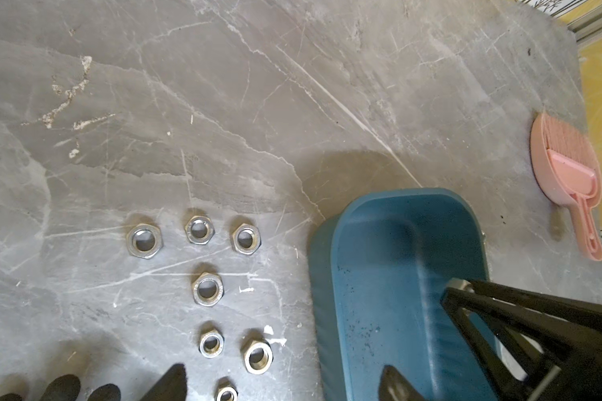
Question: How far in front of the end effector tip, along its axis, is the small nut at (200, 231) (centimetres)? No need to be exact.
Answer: 14 cm

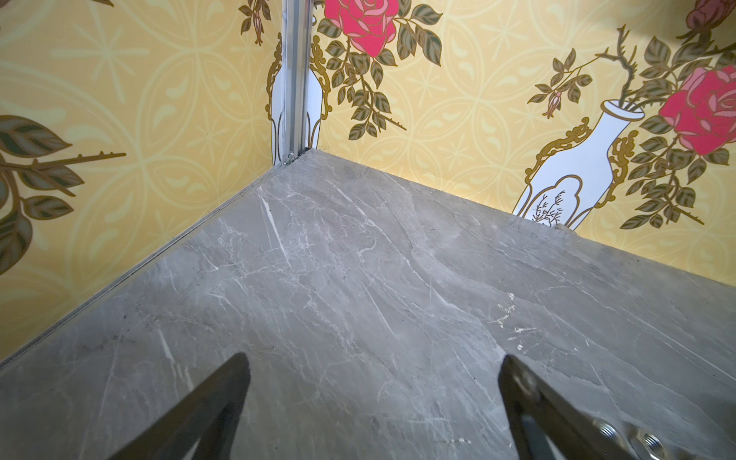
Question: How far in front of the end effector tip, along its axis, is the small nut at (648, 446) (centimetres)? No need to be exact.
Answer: 5 cm

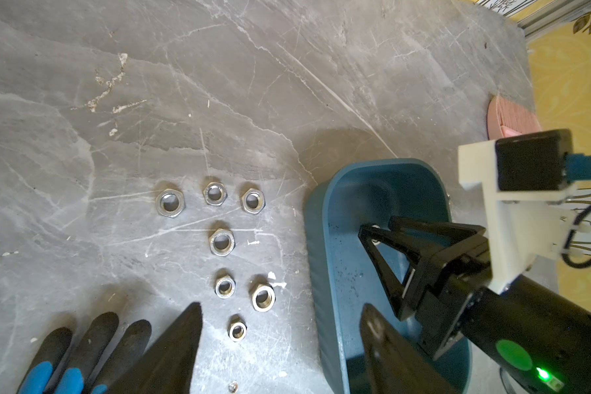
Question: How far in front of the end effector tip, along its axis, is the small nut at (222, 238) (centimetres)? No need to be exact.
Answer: 12 cm

